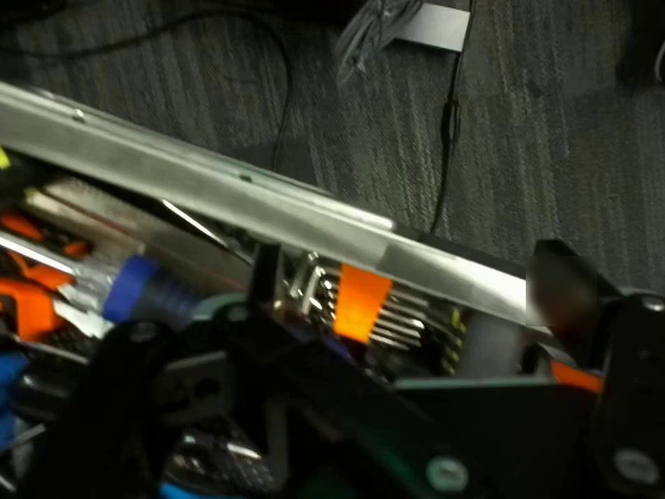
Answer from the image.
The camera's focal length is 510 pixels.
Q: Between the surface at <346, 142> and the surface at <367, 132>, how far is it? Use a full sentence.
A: In the real scene, the surface at <367, 132> and the surface at <346, 142> are separated by 5.4 cm, point to point.
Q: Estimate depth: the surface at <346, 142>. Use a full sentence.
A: Relative to the camera, the surface at <346, 142> sits at a depth of 114.0 cm.
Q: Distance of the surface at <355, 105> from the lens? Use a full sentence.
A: Looking through the camera, the surface at <355, 105> is about 113.2 cm away.
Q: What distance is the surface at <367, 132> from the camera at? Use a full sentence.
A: The z-distance from the camera to the surface at <367, 132> is 114.0 cm.
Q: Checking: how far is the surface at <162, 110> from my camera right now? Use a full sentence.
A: The image puts the surface at <162, 110> at a depth of 112.5 cm.
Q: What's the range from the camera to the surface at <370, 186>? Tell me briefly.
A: The surface at <370, 186> sits 115.8 cm from the camera.
